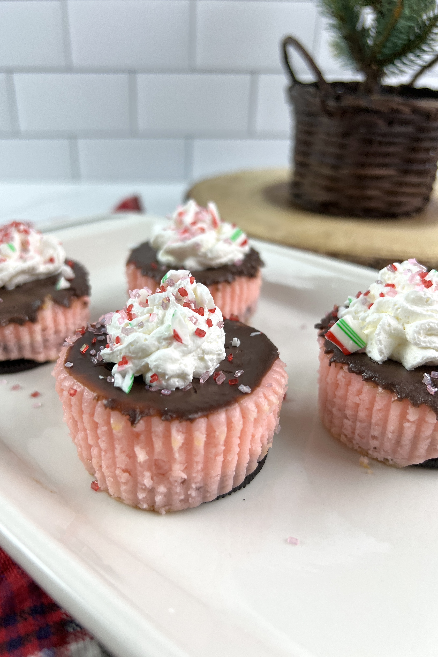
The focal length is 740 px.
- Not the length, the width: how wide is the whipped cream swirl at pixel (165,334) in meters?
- 0.036 meters.
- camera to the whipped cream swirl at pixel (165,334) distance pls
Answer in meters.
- 0.219 meters.
